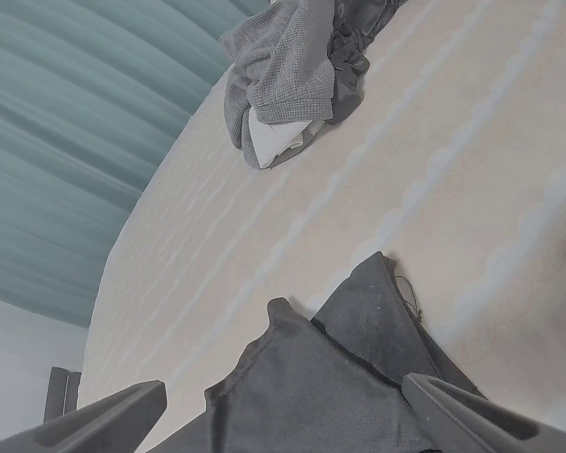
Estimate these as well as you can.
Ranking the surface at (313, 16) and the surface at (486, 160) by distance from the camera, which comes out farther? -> The surface at (313, 16)
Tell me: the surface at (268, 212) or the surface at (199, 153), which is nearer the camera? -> The surface at (268, 212)
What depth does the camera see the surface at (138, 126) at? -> 133.0cm
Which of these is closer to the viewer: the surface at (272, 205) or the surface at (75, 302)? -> The surface at (272, 205)
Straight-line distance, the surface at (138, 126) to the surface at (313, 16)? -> 141.2cm
